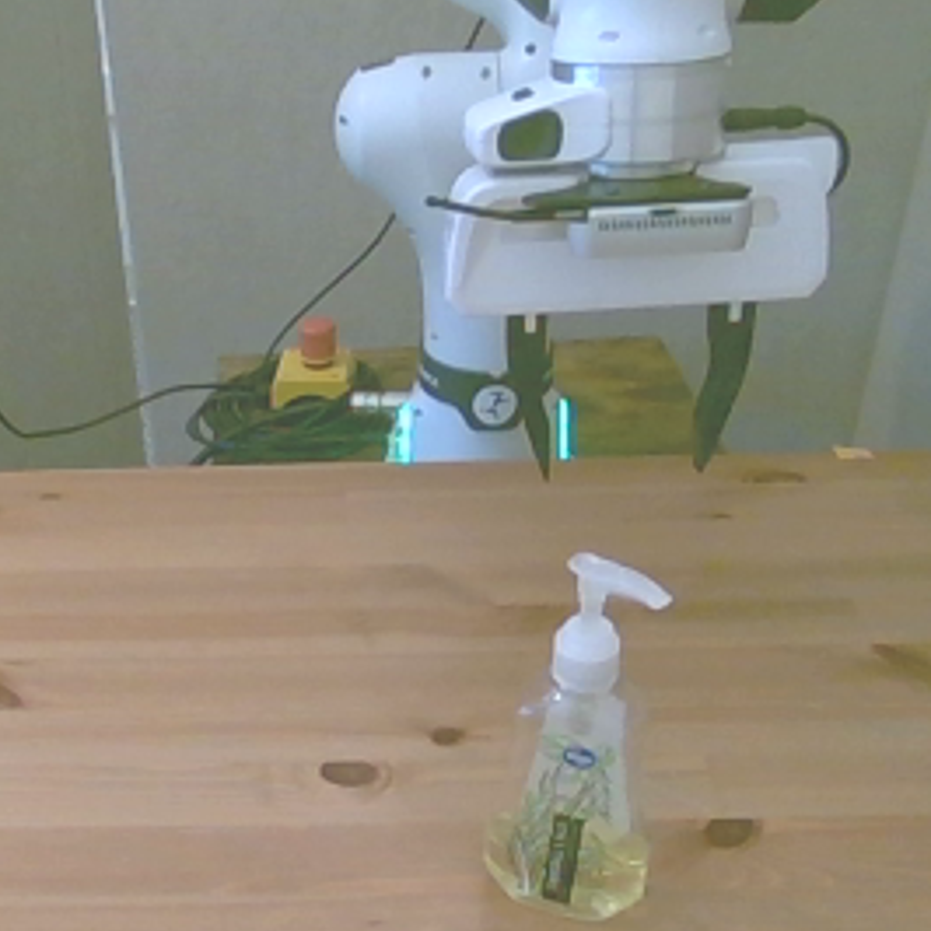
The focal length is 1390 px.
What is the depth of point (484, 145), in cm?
67.8
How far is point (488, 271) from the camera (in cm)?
71.9
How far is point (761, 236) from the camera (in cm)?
70.8
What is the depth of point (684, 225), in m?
0.709
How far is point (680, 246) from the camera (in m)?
0.712
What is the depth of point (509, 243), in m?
0.713
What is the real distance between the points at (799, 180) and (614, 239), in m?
0.094
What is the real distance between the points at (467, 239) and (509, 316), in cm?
5.2
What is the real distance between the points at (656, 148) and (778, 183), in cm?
7.7
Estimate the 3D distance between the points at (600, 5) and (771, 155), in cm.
12.0
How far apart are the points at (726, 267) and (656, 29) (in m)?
0.131
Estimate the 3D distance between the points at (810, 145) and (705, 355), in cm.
11.6
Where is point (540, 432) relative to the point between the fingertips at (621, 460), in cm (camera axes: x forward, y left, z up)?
-1.9, 4.9, 1.4
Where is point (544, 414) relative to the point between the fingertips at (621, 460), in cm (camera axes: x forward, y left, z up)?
-2.4, 4.8, 2.3
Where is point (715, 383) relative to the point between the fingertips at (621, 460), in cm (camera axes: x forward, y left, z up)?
-3.4, -4.3, 3.9
